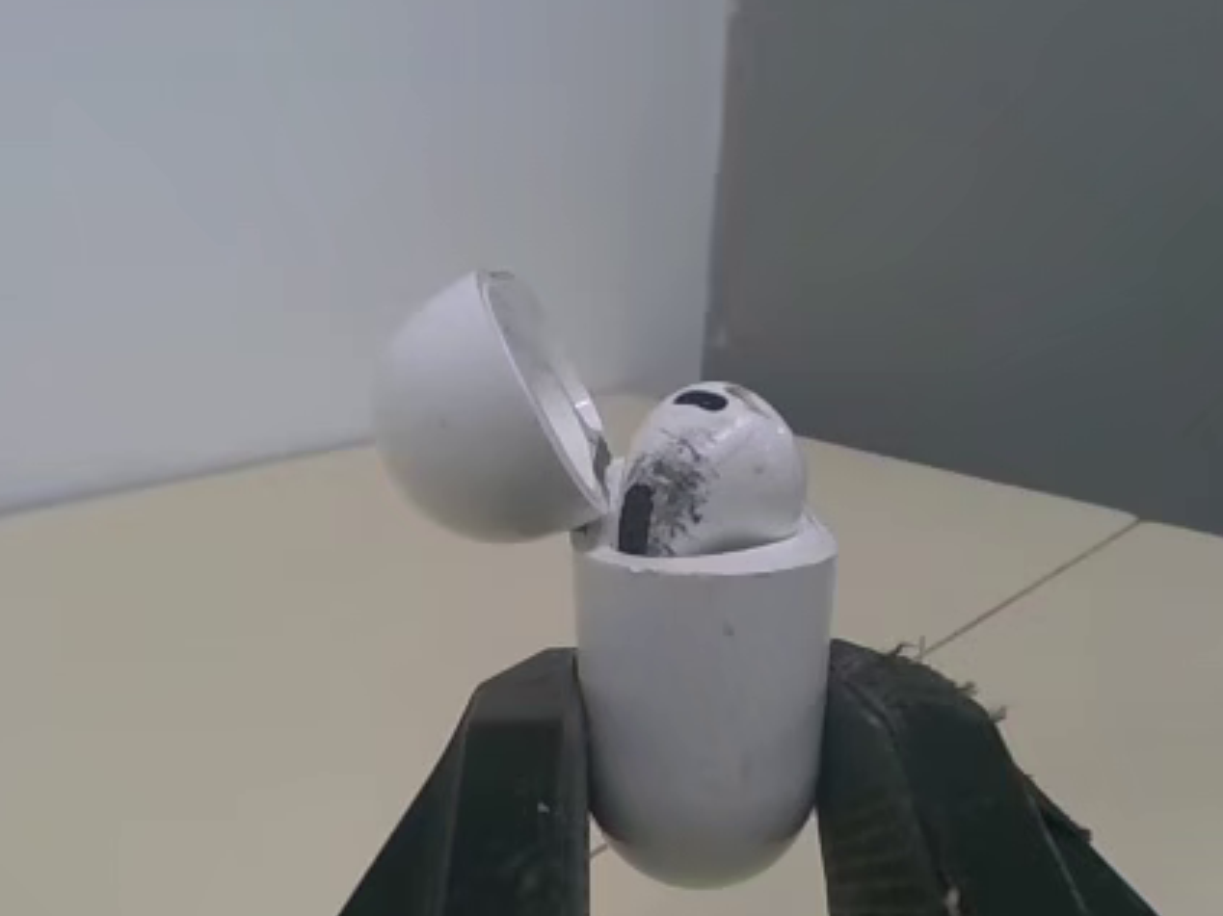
Given that the white earbud at <712, 481> won't move, must the lid at <487, 423> go left or right to reach it? -> right
Check this for me: is the lid at <487, 423> wider than 0.03 metres? Reply YES or NO. -> NO
Please say whether the white earbud at <712, 481> is too wide for gripper fingers that open to 0.03 metres. Reply YES or NO. -> NO
